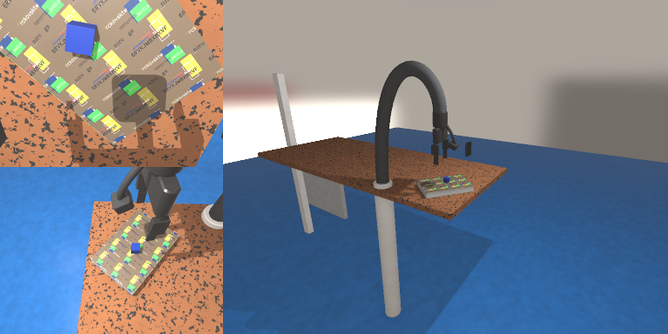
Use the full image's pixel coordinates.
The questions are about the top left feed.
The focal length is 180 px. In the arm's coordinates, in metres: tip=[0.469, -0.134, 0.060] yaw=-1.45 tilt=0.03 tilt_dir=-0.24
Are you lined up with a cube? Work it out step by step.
Cube: at (80, 38)
Where the gripper would land: (111, 52)
Gap right in the image ≈ -0.027 m
Gap up in the image ≈ 0.020 m
Image right, in the arm's axes = (cos(yaw), sin(yaw)) = (cos(-1.45), sin(-1.45)) = (0.121, -0.993)
Image up, in the arm's axes = (-sin(yaw), cos(yaw)) = (0.993, 0.121)
Move = gap right · image right + gap up · image up = -0.027 · (0.121, -0.993) + 0.020 · (0.993, 0.121) = (0.017, 0.029) m
New position = tip + move = (0.469, -0.134) + (0.017, 0.029) = (0.486, -0.105) m
Distance to move = √(0.017² + 0.029²) = 0.034 m
Lined up (within 0.02 m)? 0.034 ≥ 0.02, so no
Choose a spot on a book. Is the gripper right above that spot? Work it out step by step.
Book: at (122, 63)
Where the gripper would land: (111, 52)
Gap right in the image ≈ 0.011 m
Gap up in the image ≈ -0.012 m
Image right, in the arm's axes = (cos(yaw), sin(yaw)) = (cos(-1.45), sin(-1.45)) = (0.121, -0.993)
Image up, in the arm's axes = (-sin(yaw), cos(yaw)) = (0.993, 0.121)
Move = gap right · image right + gap up · image up = 0.011 · (0.121, -0.993) + (-0.012) · (0.993, 0.121) = (-0.011, -0.012) m
New position = tip + move = (0.469, -0.134) + (-0.011, -0.012) = (0.458, -0.146) m
Distance to move = √((-0.011)² + (-0.012)²) = 0.016 m
Lined up (within 0.02 m)? 0.016 < 0.02, so yes
